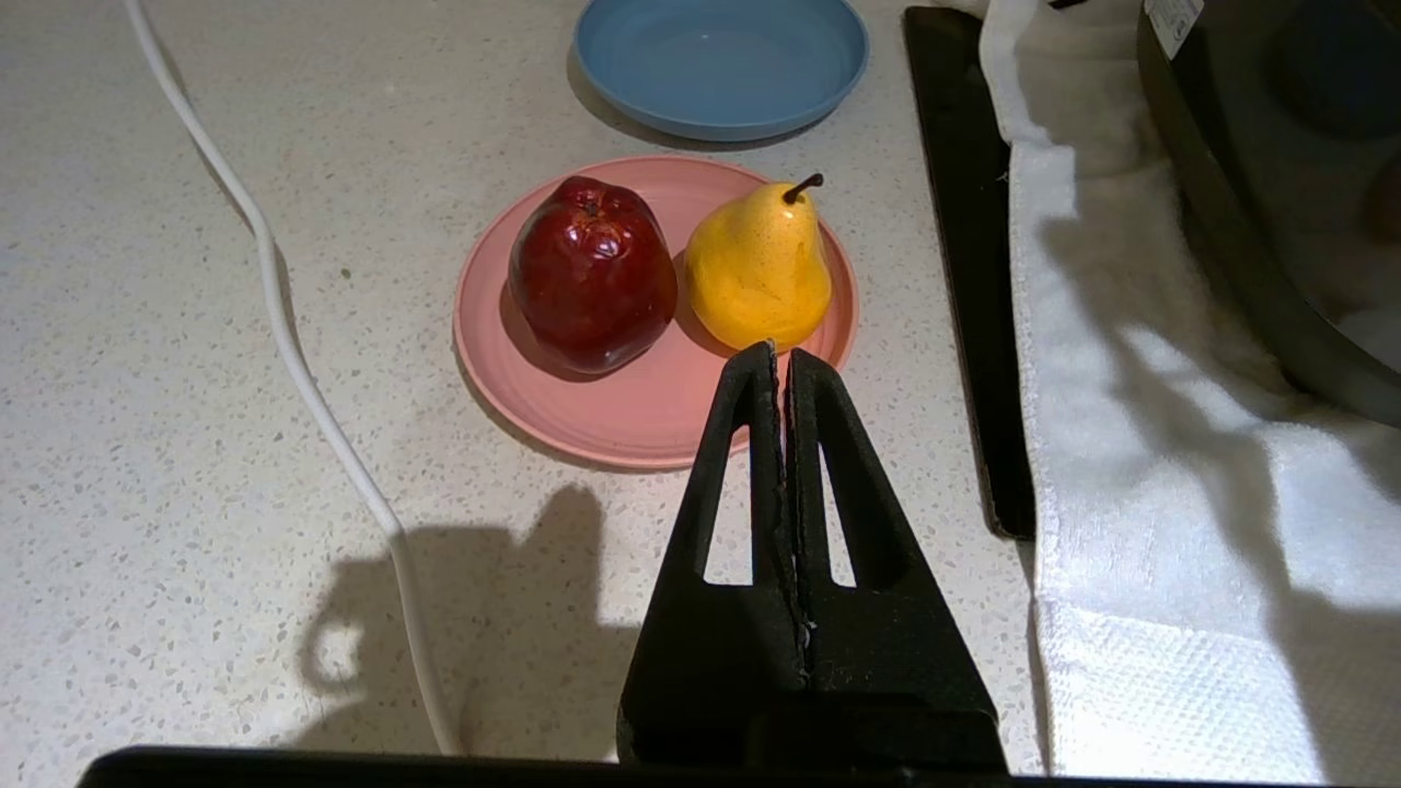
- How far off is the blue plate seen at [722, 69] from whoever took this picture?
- 19.7 inches.
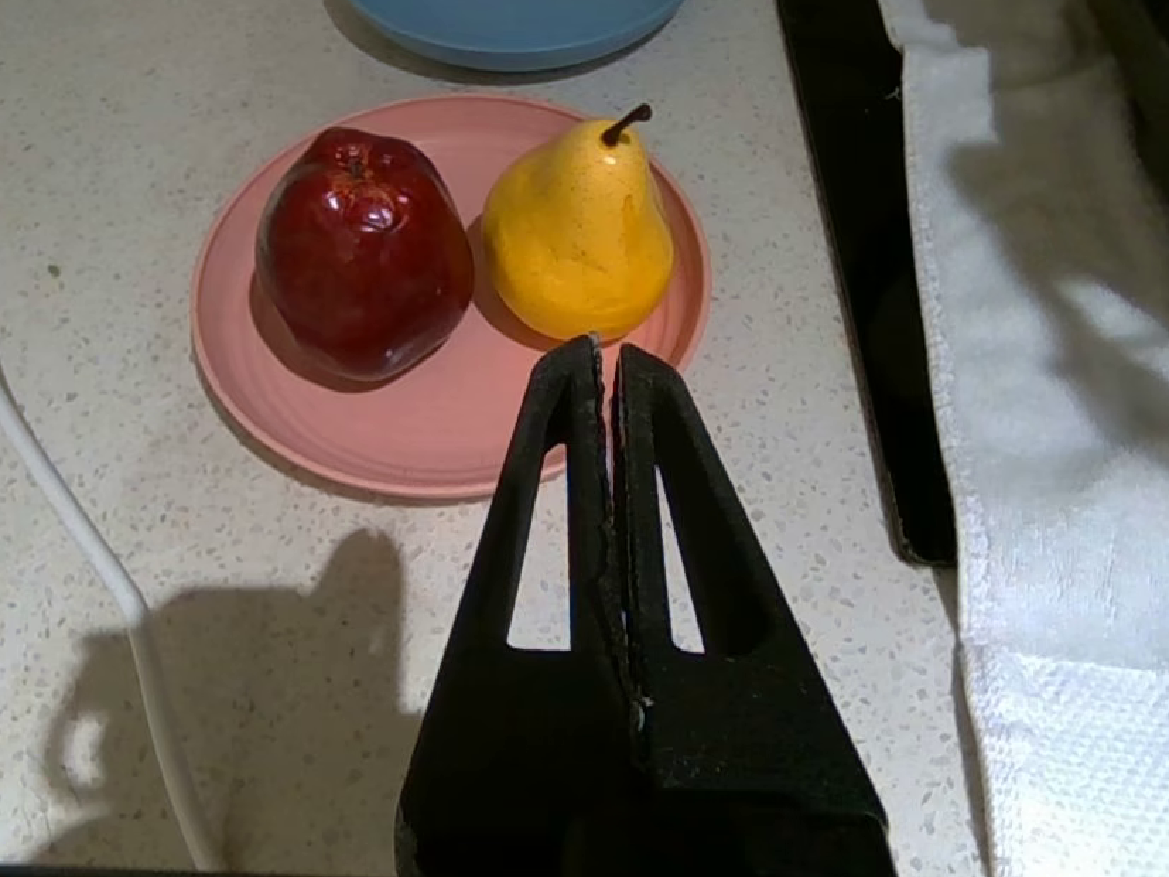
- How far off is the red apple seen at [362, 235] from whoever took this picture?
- 11.6 inches.
